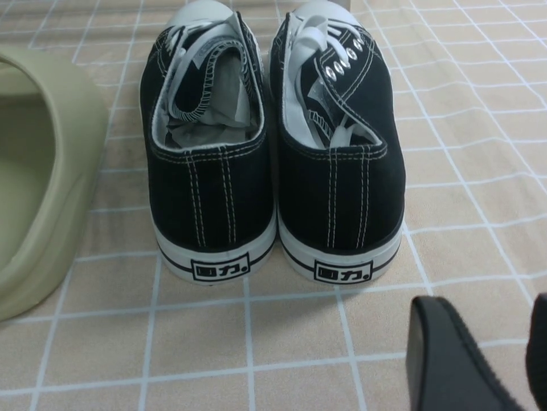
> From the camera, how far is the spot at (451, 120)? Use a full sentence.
In this image, the depth of the spot at (451, 120) is roughly 394 millimetres.
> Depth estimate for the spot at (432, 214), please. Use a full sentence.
Along the camera's viewing axis, the spot at (432, 214) is 316 millimetres out.
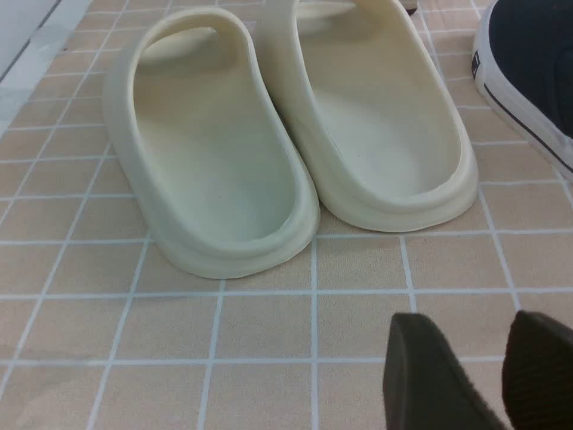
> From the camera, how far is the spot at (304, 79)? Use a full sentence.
In this image, the depth of the spot at (304, 79) is roughly 333 millimetres.
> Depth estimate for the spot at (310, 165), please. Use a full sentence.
Along the camera's viewing axis, the spot at (310, 165) is 318 millimetres out.
